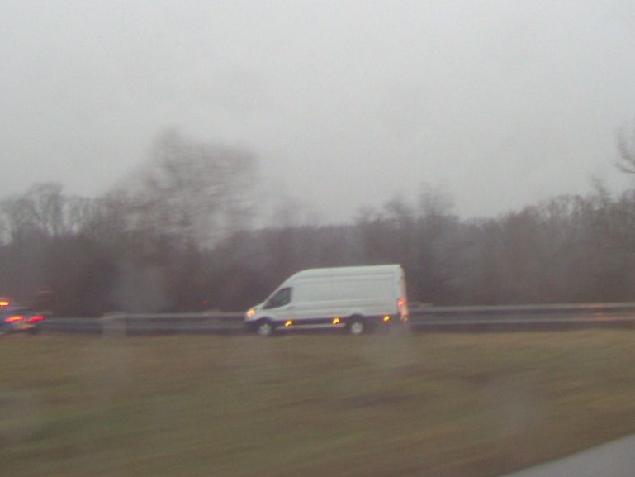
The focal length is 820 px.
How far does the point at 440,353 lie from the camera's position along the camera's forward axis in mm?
16875

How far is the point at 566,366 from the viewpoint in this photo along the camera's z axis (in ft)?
44.0

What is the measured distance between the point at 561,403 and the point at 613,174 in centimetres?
4024

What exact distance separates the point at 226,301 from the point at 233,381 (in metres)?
31.1

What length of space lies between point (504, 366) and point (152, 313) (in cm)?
2881

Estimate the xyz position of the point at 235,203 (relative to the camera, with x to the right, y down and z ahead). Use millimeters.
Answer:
(-4659, -1890, 46573)

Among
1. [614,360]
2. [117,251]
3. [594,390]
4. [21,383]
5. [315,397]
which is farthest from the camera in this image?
[117,251]

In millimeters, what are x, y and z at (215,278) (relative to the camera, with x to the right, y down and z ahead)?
(-5569, 2100, 44662)

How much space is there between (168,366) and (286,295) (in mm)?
17214

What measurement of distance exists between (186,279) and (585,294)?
20542 mm

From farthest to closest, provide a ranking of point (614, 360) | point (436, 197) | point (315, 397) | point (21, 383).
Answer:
point (436, 197)
point (614, 360)
point (21, 383)
point (315, 397)

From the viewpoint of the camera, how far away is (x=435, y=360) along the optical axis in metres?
15.1

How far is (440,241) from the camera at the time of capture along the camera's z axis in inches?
1781

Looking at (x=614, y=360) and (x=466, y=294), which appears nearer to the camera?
(x=614, y=360)

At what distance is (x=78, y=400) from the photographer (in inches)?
431

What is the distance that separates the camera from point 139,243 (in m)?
45.9

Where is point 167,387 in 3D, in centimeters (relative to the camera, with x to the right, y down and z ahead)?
(-225, 214, 1210)

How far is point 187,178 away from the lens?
42058 millimetres

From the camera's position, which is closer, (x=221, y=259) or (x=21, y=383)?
(x=21, y=383)

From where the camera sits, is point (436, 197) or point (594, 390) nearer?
point (594, 390)

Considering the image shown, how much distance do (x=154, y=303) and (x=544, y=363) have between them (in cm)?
3423

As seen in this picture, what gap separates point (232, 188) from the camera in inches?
1708

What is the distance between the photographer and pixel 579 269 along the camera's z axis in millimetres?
38763
